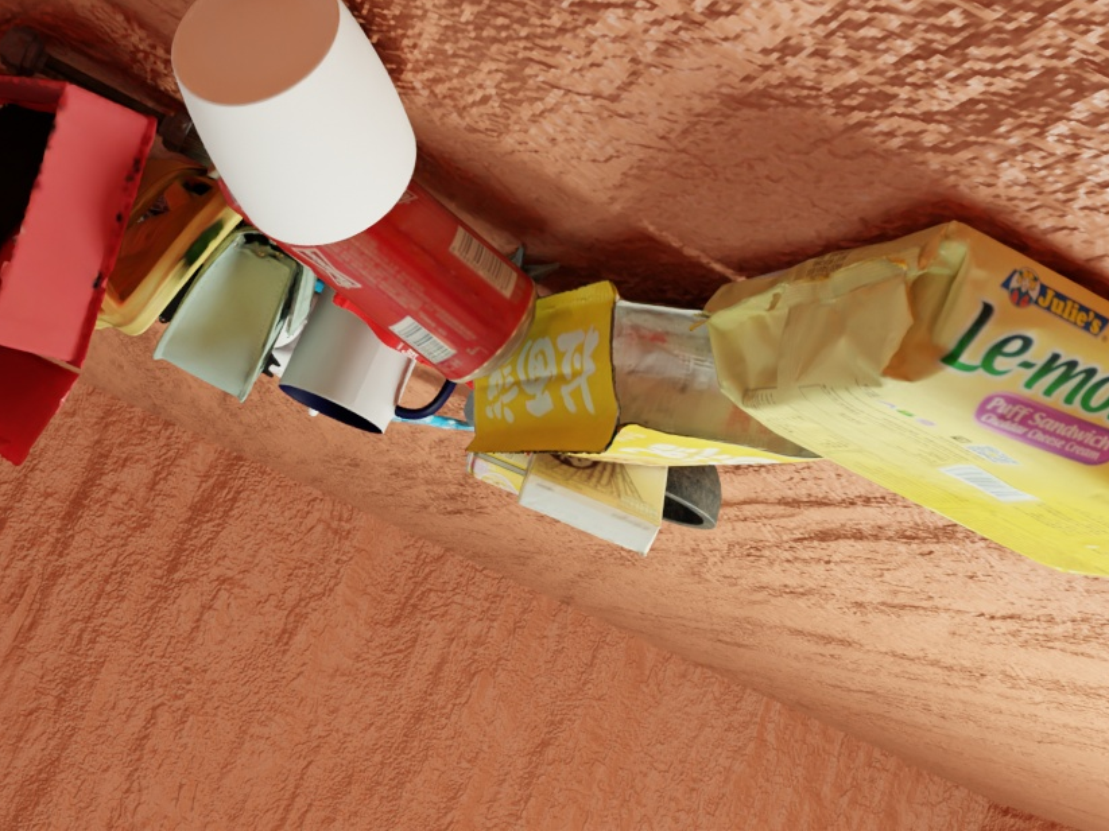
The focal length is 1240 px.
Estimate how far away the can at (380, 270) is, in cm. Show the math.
Opposite edges: (258, 226), (532, 317)
Real size: about 14.2 cm
Size in pixels = sqrt((532 - 258)^2 + (317 - 226)^2) = 289 px
Depth = focal length * real size / size in pixels = 1240 * 14.2 / 289 = 60.9 cm
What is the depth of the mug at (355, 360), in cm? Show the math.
Opposite edges: (295, 341), (402, 394)
Real size: about 8.1 cm
Size in pixels = sqrt((402 - 295)^2 + (394 - 341)^2) = 119 px
Depth = focal length * real size / size in pixels = 1240 * 8.1 / 119 = 84.4 cm
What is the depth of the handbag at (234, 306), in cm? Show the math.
Opposite edges: (284, 252), (193, 376)
Real size: about 9.5 cm
Size in pixels = sqrt((284 - 193)^2 + (376 - 252)^2) = 154 px
Depth = focal length * real size / size in pixels = 1240 * 9.5 / 154 = 76.5 cm
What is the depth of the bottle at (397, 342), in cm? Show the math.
Opposite edges: (333, 300), (454, 386)
Real size: about 9.5 cm
Size in pixels = sqrt((454 - 333)^2 + (386 - 300)^2) = 148 px
Depth = focal length * real size / size in pixels = 1240 * 9.5 / 148 = 79.6 cm
